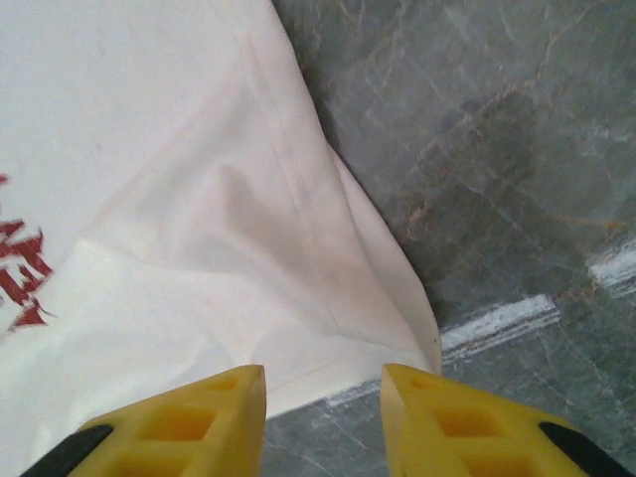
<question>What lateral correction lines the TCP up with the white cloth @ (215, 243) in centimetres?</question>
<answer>Left: 4.6cm.</answer>
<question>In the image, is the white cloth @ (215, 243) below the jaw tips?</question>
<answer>No.</answer>
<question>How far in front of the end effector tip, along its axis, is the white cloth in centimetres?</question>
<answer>Approximately 7.8cm.</answer>
